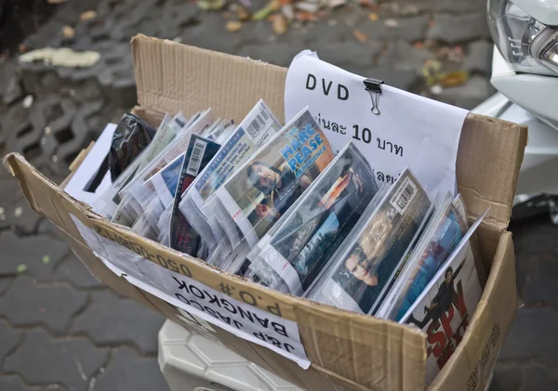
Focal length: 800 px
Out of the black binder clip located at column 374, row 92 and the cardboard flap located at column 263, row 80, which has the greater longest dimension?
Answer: The cardboard flap
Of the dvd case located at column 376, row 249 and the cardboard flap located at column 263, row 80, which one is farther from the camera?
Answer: The cardboard flap
